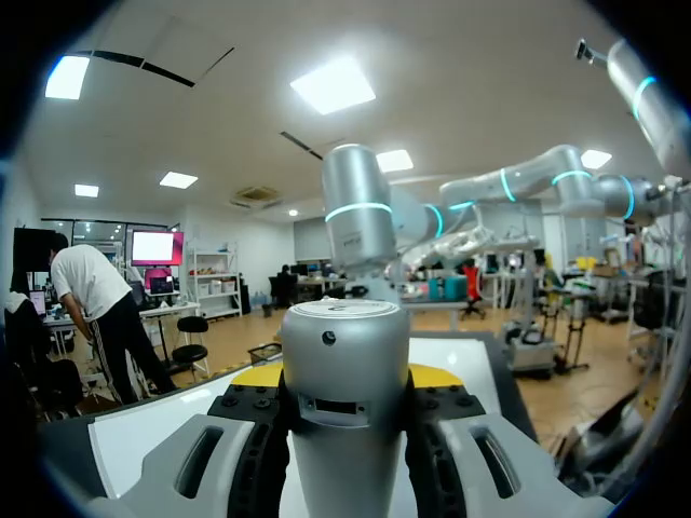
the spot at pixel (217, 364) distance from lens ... 2.1 m
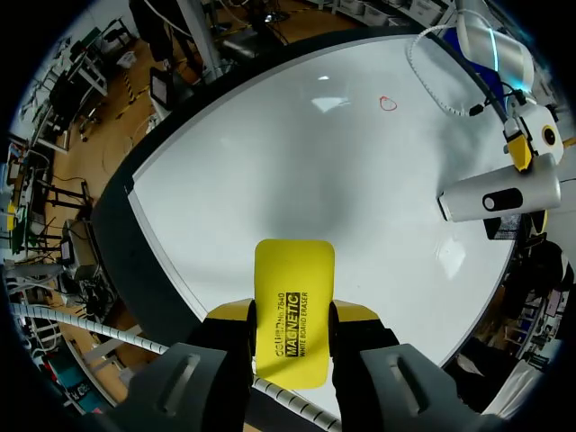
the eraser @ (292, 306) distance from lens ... 0.1 m
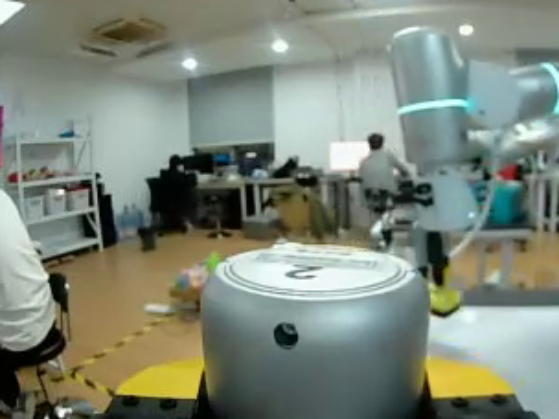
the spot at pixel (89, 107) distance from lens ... 4.7 m
